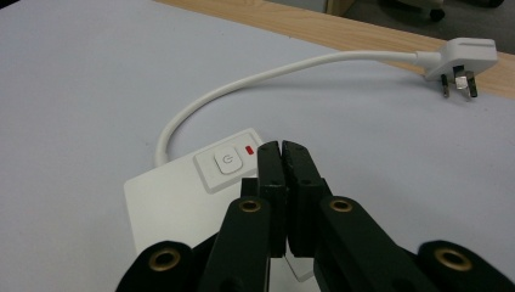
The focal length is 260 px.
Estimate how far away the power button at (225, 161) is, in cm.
14.9
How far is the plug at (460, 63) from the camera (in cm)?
17.8
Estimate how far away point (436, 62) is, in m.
0.195
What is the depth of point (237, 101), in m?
0.218
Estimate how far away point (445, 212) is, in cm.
14.9
